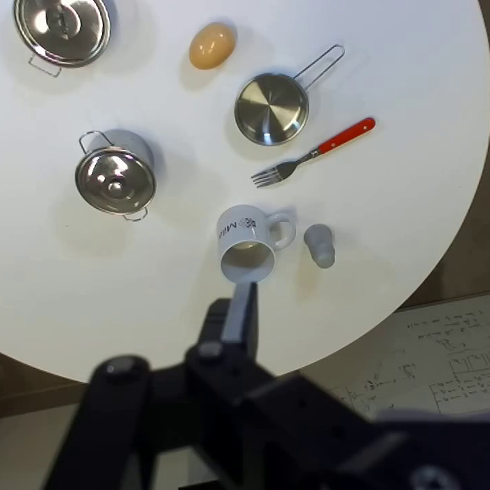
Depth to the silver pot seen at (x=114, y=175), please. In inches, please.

23.9

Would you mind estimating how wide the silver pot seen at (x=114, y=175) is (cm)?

9.1

